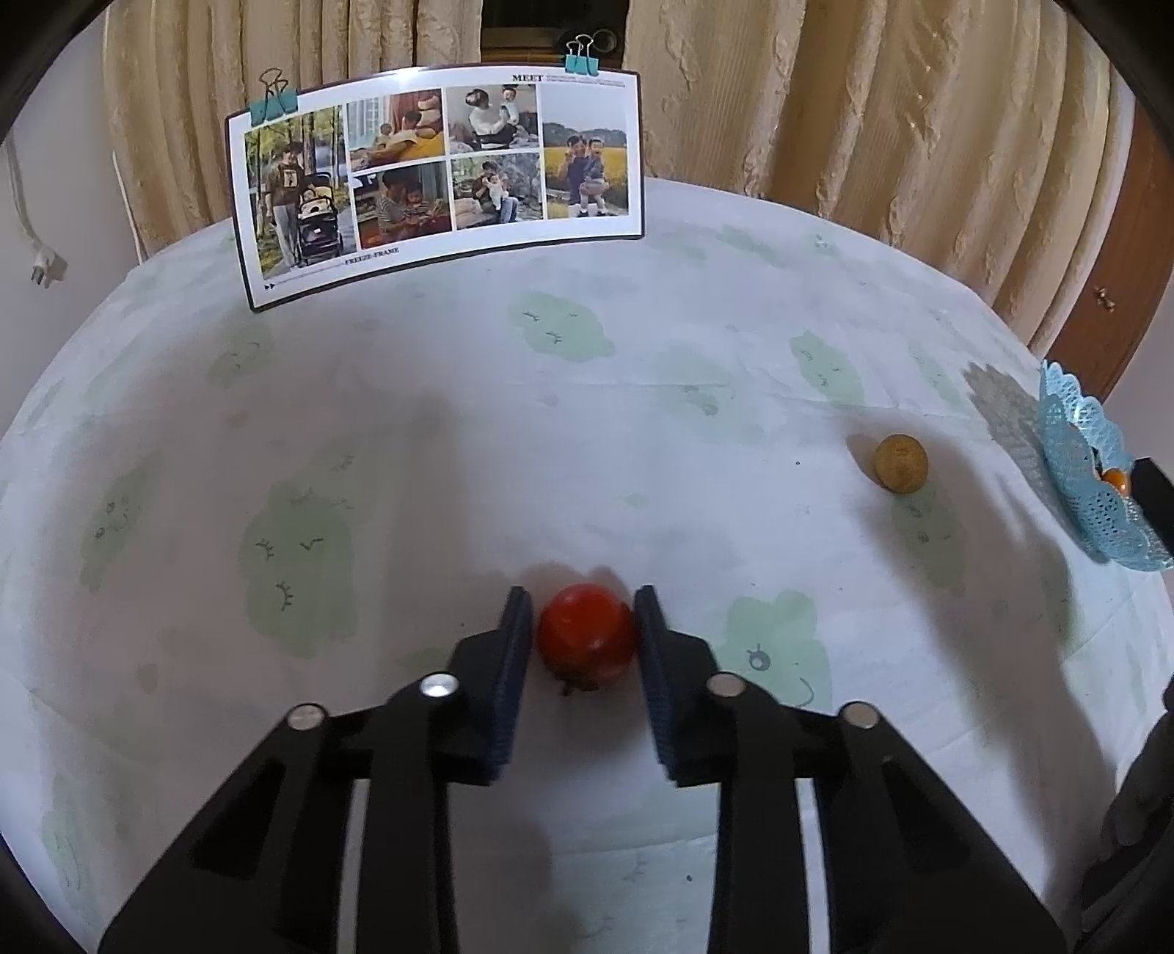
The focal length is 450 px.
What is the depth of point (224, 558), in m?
0.124
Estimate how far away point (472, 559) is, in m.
0.138
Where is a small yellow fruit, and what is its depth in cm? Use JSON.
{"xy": [902, 465], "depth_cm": 16.4}
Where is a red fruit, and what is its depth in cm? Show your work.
Location: (585, 627)
Opposite edges: (548, 668), (626, 604)
Span in the image = sqrt((626 - 548)^2 + (668 - 604)^2) = 101 px
Physical span: about 2.6 cm
Depth = focal length * physical span / span in the image = 450 * 2.6 / 101 = 11.6 cm
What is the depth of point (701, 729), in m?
0.070
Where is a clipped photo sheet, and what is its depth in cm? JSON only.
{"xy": [401, 166], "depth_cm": 21.8}
